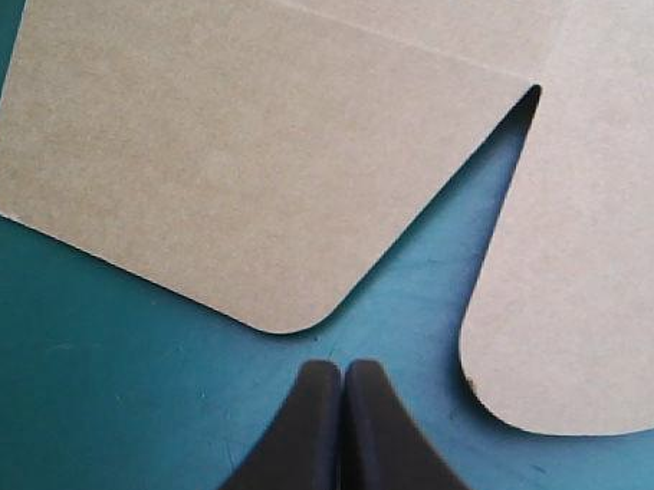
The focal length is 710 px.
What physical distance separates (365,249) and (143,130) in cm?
7.6

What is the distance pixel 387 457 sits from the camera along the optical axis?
0.088m

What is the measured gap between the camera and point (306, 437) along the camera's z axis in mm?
92

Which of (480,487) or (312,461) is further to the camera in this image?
(480,487)

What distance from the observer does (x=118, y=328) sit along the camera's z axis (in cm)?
20.4

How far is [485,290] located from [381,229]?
0.033 m

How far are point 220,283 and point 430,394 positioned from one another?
0.066 meters

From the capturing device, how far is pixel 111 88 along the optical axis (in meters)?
0.217

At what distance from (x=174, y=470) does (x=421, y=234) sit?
93 millimetres

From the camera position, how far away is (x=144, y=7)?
0.220m

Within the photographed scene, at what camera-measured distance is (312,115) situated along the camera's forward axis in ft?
0.676

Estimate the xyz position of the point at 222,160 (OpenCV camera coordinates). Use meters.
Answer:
(-0.031, -0.025, 0.208)

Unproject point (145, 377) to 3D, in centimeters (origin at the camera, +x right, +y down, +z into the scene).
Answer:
(-5.0, 3.7, 20.0)

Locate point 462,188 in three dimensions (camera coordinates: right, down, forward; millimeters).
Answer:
(39, -16, 206)

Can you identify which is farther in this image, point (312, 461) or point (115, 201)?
point (115, 201)

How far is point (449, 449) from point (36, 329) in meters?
0.120

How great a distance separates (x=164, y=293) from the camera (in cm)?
20.5

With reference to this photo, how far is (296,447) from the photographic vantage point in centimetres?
9.0

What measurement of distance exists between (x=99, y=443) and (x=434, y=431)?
0.296 feet

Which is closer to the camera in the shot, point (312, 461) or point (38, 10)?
point (312, 461)

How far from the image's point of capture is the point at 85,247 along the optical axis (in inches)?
8.22
